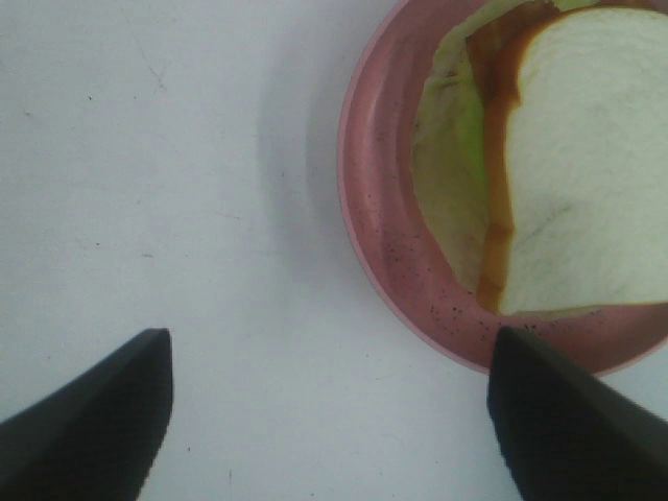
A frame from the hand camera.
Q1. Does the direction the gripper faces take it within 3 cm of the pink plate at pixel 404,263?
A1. no

